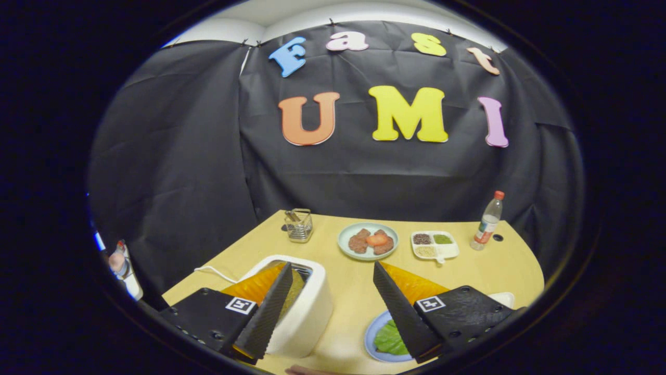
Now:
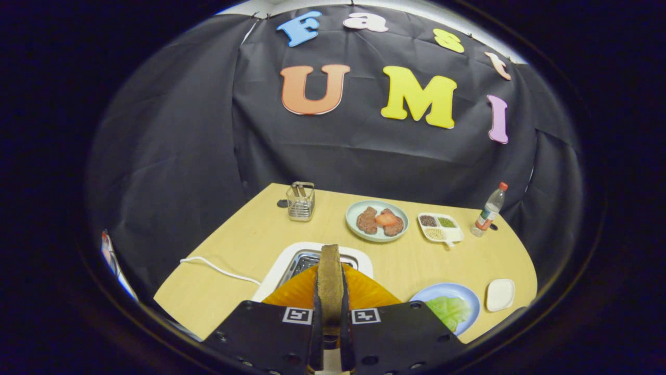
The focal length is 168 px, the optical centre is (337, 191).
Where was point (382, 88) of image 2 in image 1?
[370, 111]
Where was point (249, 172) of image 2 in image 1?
[261, 199]
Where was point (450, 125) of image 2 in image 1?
[444, 138]
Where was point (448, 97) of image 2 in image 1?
[437, 109]
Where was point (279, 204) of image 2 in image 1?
[282, 228]
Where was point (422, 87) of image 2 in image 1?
[409, 103]
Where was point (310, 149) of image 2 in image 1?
[312, 177]
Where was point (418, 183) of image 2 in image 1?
[418, 201]
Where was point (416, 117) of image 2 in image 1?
[407, 136]
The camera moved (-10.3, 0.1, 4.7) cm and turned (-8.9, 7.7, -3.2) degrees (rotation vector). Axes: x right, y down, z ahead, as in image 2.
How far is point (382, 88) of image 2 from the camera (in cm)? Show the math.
Match in image 1: (370, 111)
Lens distortion: too large to triangulate
Estimated depth ≈ 57.7 cm
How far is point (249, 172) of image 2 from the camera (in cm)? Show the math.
Match in image 1: (261, 199)
Lens distortion: too large to triangulate
Estimated depth ≈ 80.5 cm
